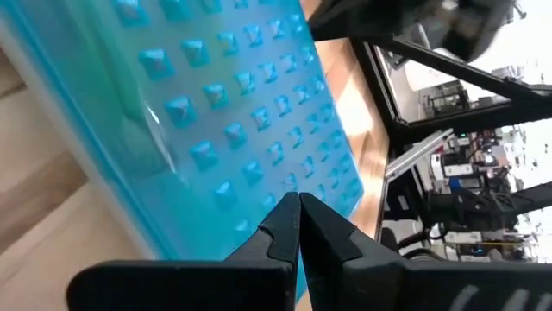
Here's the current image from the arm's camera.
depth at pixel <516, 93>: 17.2 inches
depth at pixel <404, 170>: 20.4 inches
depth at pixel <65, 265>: 4.6 inches
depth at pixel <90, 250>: 4.9 inches
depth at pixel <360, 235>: 2.7 inches
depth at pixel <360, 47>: 18.9 inches
